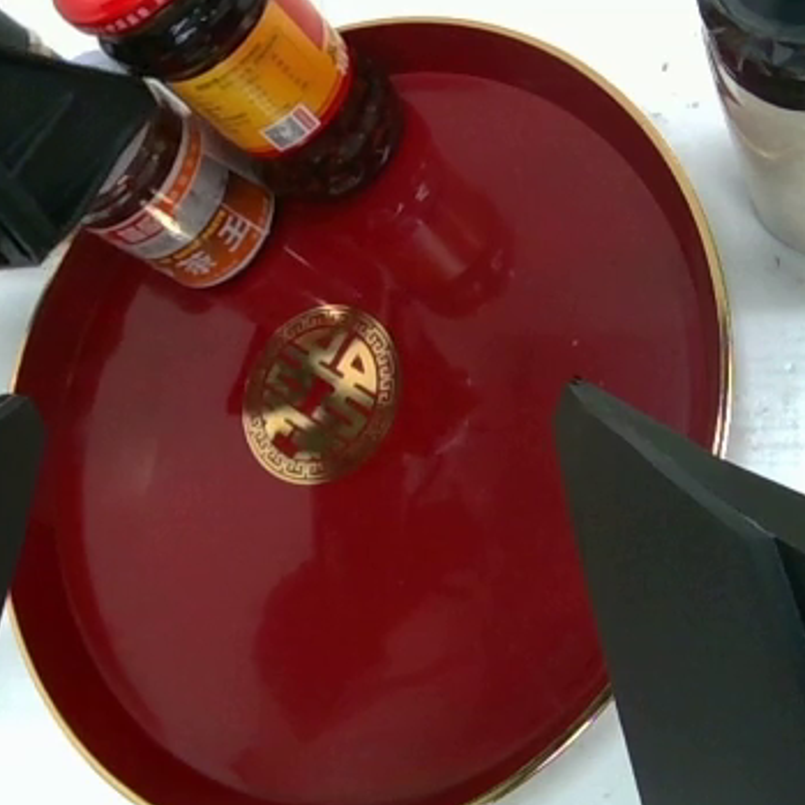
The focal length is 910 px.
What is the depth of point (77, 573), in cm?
37.8
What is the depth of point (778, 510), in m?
0.090
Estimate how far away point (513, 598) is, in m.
0.279
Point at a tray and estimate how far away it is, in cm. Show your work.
Position in the image: (344, 633)
Endpoints: (49, 705), (697, 201)
Apparent size = √((697 − 49)² + (705 − 201)²) = 821 px
Physical size ≈ 28.5 cm
Distance from the camera = focal length × physical size / apparent size = 910 × 28.5 / 821 = 31.6 cm
